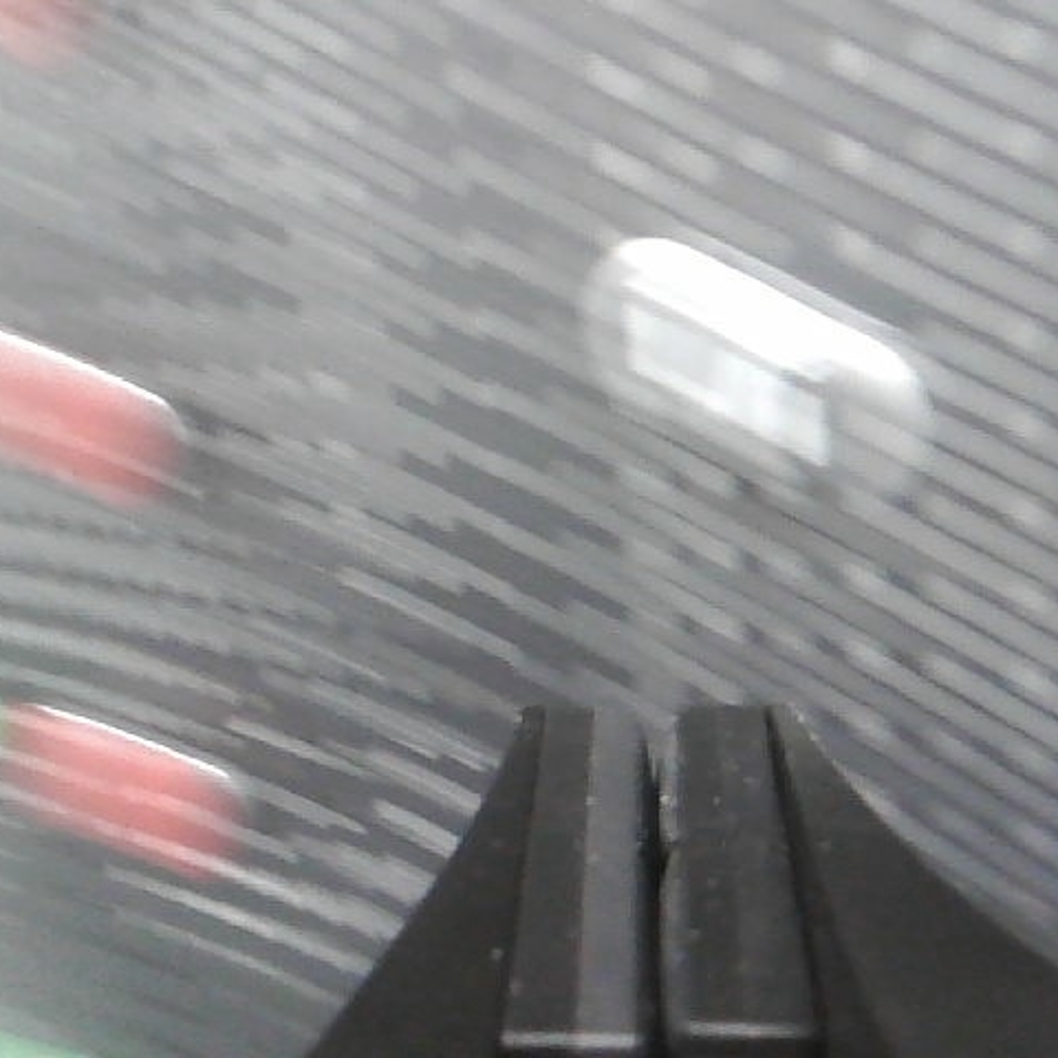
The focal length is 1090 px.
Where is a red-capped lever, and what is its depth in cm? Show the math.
Position in the image: (34, 406)
Edge pixels: (33, 467), (74, 360)
Apparent size = √((74 − 33)² + (467 − 360)²) = 115 px
Actual size ≈ 3.1 cm
Distance from the camera = focal length × actual size / apparent size = 1090 × 3.1 / 115 = 29.4 cm
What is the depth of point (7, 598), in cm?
32.5
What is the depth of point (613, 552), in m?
0.27
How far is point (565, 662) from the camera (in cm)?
28.6
